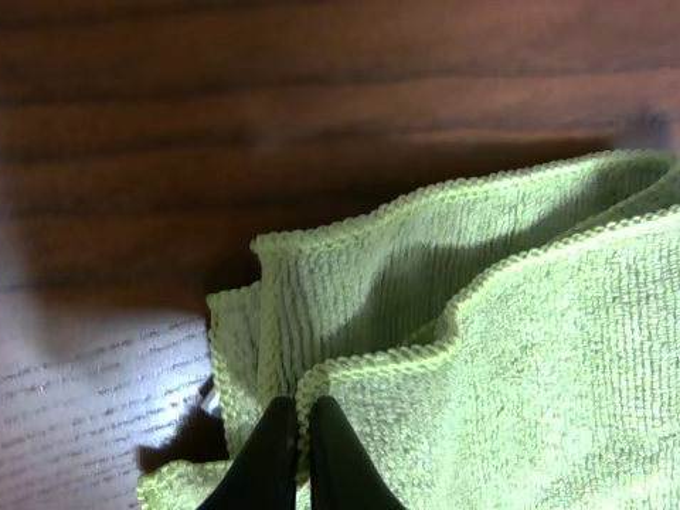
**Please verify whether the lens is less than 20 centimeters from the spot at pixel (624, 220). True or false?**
True

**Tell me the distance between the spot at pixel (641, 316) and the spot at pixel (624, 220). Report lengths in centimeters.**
Approximately 2.8 centimeters.

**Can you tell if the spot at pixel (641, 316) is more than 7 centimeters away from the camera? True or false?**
True

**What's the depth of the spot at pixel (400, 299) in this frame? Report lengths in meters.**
It's roughly 0.107 meters from the lens.

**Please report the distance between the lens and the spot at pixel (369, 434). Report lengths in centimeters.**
About 10.3 centimeters from the camera.

